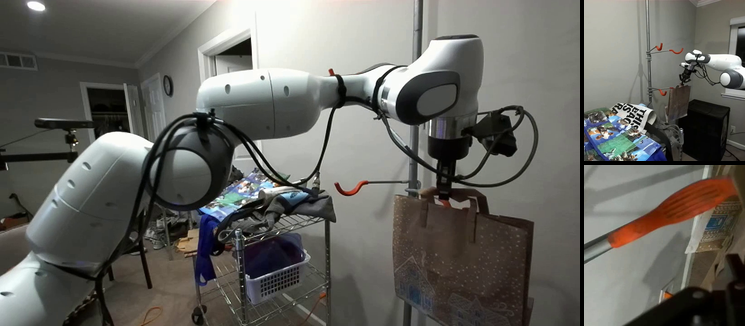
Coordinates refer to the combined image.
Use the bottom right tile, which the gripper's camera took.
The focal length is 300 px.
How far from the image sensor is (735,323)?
9.3cm

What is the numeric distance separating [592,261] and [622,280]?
0.671 feet

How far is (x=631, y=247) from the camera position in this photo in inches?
36.91

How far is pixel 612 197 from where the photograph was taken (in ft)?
2.485

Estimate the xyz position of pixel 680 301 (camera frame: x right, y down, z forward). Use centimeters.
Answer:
(0.6, 2.2, 11.5)

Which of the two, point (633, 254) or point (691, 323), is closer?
point (691, 323)

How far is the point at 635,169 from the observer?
2.643 feet

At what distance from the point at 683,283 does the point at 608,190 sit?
926 mm

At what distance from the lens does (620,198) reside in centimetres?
79.3

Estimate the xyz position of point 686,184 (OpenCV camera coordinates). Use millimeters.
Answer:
(89, -240, 1161)

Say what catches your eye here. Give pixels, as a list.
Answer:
- orange hook (693,200)

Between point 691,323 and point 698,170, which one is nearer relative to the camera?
point 691,323

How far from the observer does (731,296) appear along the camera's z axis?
11.7cm

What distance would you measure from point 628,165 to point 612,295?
402mm

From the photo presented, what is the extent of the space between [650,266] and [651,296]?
18.2 cm

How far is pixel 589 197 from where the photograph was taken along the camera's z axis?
2.231 feet

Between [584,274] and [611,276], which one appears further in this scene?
[611,276]

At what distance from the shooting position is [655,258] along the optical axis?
1133 millimetres
